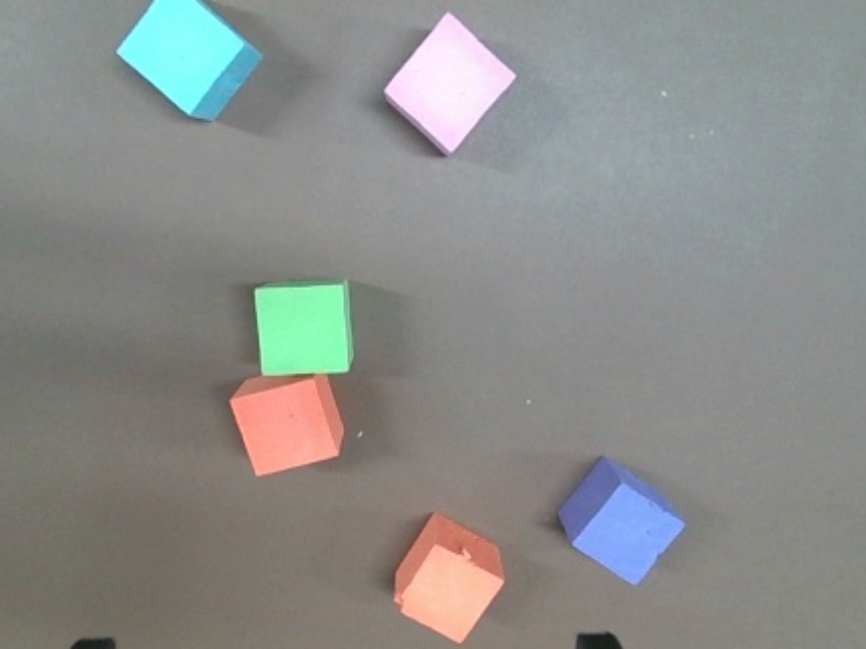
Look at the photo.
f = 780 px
1. A card covers exactly one half of the image, right or left. Which half must it be if the light blue block at pixel [183, 49] is hidden?
Left
2. If the robot clears objects from right to left in the image, which does it pick first, the orange block at pixel [451, 569] or the light blue block at pixel [183, 49]?
The orange block
3. To close the gap between the green block at pixel [304, 318] and the pink block at pixel [451, 79] by moving only the pink block at pixel [451, 79], which way should the arm slide it in the image, right or left?
Left
4. If this shot were displayed unmirrored, unlike a selfie preview, is the green block at pixel [304, 318] on the right or left of the pink block at pixel [451, 79]?
Left
